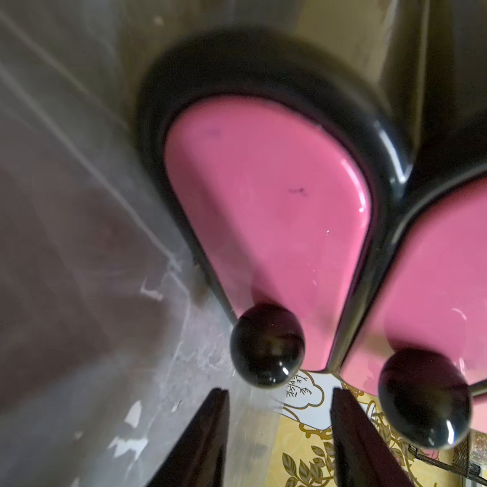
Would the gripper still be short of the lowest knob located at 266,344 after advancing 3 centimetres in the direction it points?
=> no
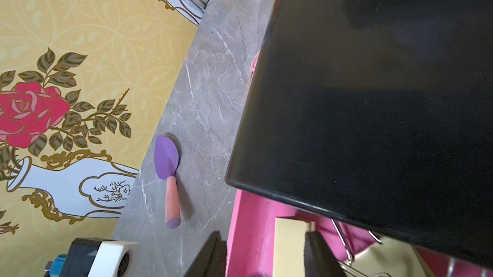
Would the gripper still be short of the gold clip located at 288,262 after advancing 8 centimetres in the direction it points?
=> no
